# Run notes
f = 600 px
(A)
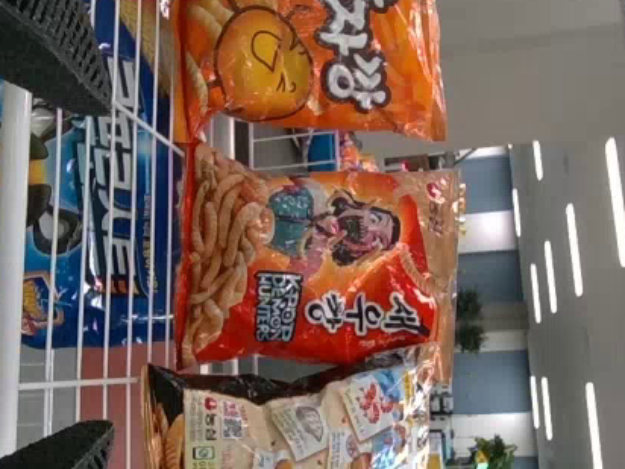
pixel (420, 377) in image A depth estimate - 42.8 cm
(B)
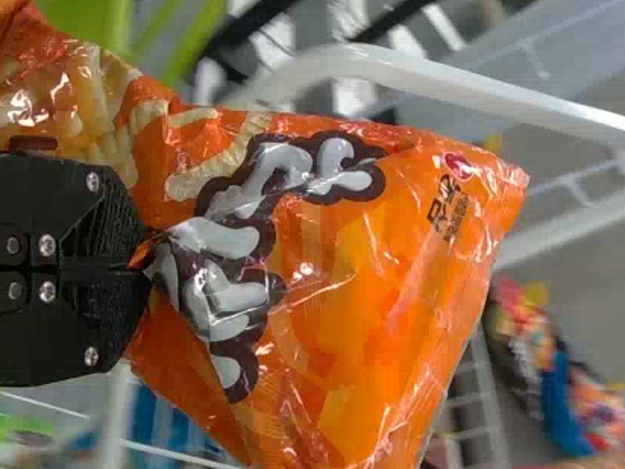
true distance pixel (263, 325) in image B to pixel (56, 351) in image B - 5.4 cm
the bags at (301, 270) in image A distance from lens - 42.0 cm
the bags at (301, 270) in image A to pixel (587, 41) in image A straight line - 155.4 cm
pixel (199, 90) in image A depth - 43.4 cm
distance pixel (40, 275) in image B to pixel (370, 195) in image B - 8.9 cm
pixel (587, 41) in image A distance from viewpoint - 164.2 cm
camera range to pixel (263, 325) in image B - 16.9 cm
